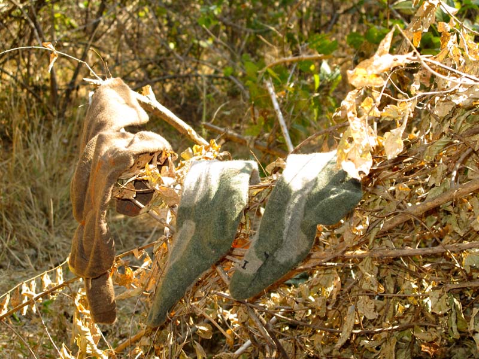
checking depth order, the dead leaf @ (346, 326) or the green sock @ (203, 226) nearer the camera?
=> The green sock.
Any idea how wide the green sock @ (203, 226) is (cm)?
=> Roughly 8.8 cm.
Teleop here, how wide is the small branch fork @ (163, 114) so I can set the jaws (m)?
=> Roughly 0.021 m.
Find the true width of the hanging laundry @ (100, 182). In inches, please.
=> Roughly 6.6 in.
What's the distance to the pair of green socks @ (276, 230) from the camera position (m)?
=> Roughly 1.189 m.
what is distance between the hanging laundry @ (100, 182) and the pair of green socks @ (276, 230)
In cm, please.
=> Roughly 30.1 cm.
